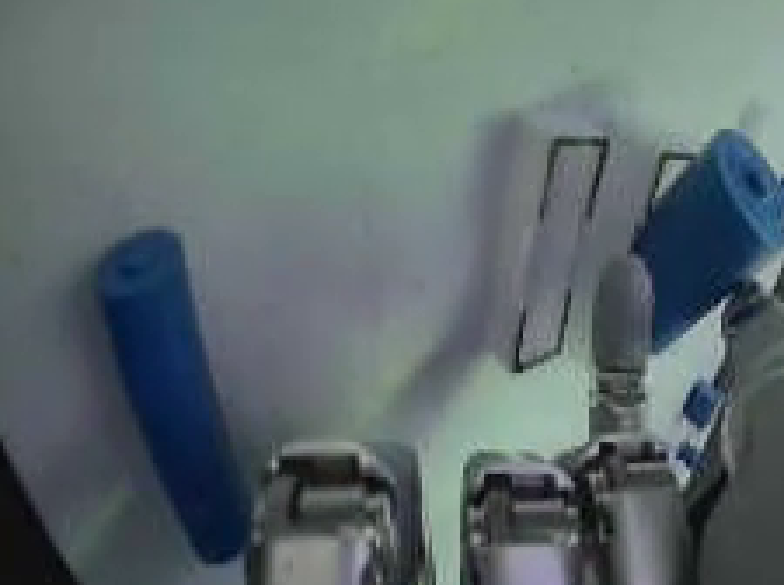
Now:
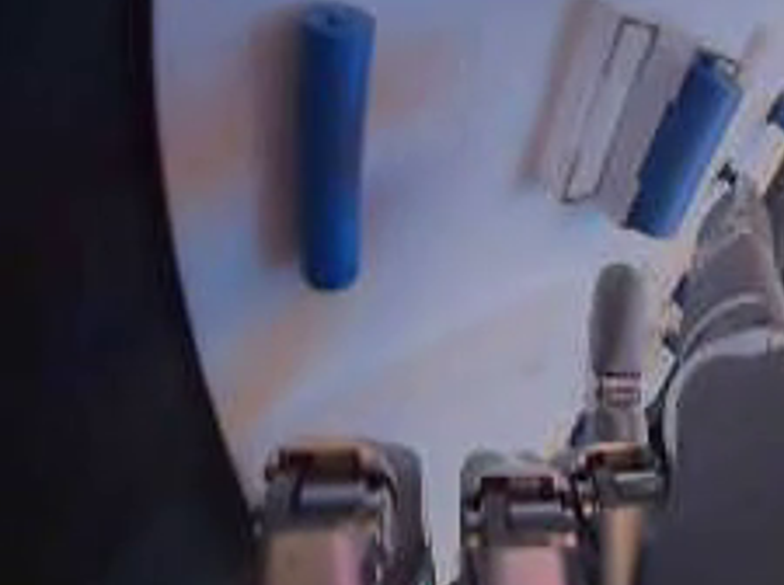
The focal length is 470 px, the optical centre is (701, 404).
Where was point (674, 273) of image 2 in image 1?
[677, 396]
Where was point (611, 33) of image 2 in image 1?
[543, 162]
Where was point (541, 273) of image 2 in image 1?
[514, 435]
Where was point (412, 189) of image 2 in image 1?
[321, 399]
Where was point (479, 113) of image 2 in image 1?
[387, 294]
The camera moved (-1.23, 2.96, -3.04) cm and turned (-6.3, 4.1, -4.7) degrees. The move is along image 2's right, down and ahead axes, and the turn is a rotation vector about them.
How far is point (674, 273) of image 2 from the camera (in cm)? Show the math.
Match in image 1: (677, 396)
Lens distortion: too large to triangulate
Depth ≈ 31.7 cm
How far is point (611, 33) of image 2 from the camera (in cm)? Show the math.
Match in image 1: (543, 162)
Lens distortion: too large to triangulate
Depth ≈ 12.0 cm
